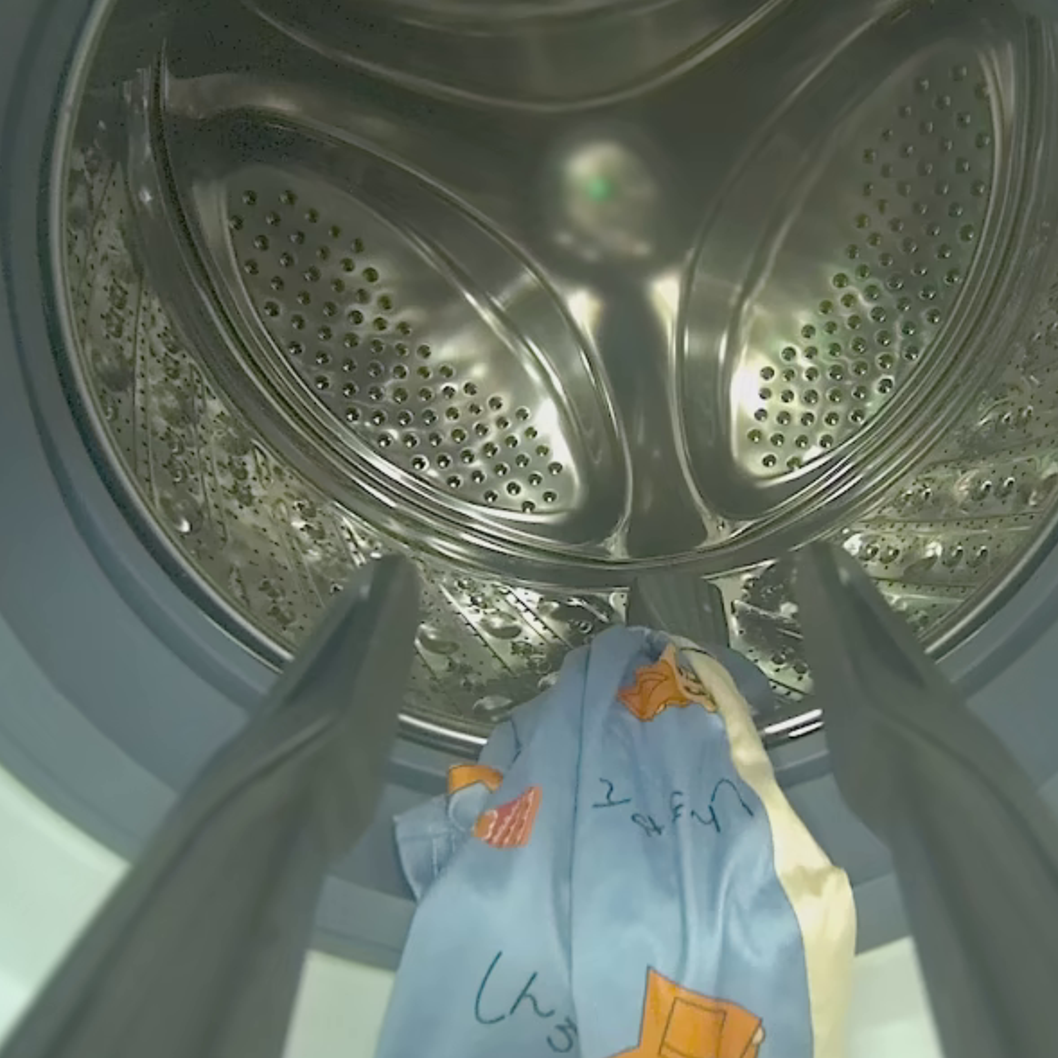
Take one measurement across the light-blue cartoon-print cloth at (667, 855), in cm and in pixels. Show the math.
True span: about 12.0 cm
Opposite edges: (401, 855), (823, 855)
Apparent span = 823 - 401 = 422 px
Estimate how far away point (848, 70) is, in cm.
48.5
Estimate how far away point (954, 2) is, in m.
0.473
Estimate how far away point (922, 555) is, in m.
0.510
